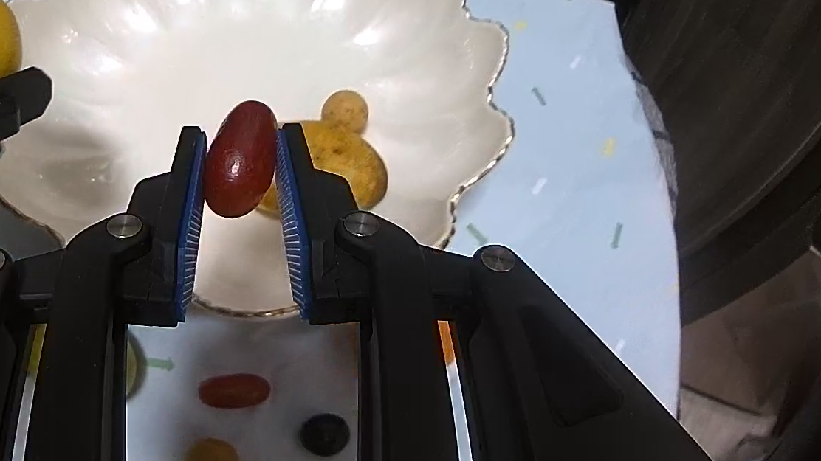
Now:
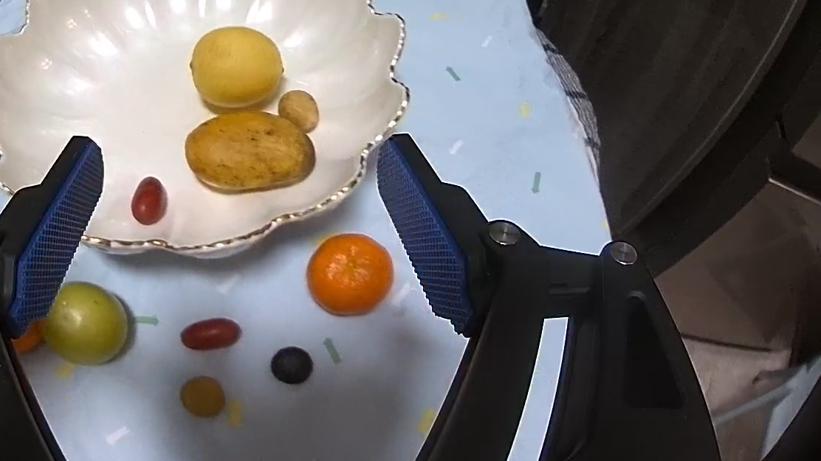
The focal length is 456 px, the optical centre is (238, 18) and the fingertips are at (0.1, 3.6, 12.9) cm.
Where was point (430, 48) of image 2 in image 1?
[516, 62]
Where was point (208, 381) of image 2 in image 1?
[220, 446]
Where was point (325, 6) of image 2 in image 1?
[408, 1]
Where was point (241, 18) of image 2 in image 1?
[305, 3]
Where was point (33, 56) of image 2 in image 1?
[55, 25]
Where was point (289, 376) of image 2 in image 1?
[320, 447]
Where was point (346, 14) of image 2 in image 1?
[434, 14]
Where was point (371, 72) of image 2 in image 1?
[459, 89]
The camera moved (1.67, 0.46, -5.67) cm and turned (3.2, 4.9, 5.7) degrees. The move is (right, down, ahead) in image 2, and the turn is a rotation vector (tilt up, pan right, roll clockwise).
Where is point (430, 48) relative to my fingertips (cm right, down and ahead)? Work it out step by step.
In image 1: (516, 62)
Lens distortion: too large to triangulate
Depth by eye ~ 34.8 cm
Right of the camera ~ 15.6 cm
Down from the camera ~ 2.4 cm
From the fingertips = (right, down, depth) - fingertips = (15.6, 2.4, 34.8) - (0.1, 3.6, 12.9) = (15.5, -1.2, 21.9) cm
Between the fingers? no
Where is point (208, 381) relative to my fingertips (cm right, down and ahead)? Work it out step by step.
In image 1: (220, 446)
Lens distortion: too large to triangulate
Depth by eye ~ 16.8 cm
Right of the camera ~ -1.5 cm
Down from the camera ~ 17.6 cm
From the fingertips = (right, down, depth) - fingertips = (-1.5, 17.6, 16.8) - (0.1, 3.6, 12.9) = (-1.6, 14.0, 3.9) cm
Between the fingers? no
